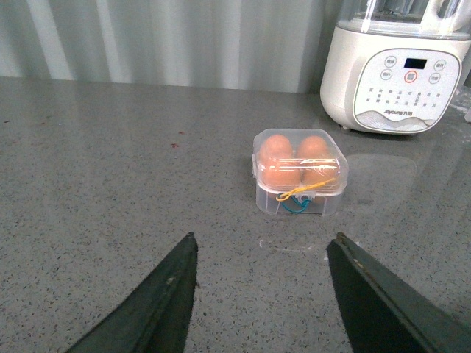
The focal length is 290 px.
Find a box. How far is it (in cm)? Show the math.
Position in the image: (299, 165)
Edge pixels: (253, 172), (347, 172)
Size in pixels = 347 − 253 = 94 px
Actual size ≈ 10.1 cm
Depth = focal length × actual size / size in pixels = 290 × 10.1 / 94 = 31.2 cm
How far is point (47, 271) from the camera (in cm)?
25.0
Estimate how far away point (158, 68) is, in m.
0.74
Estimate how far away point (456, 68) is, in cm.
44.2
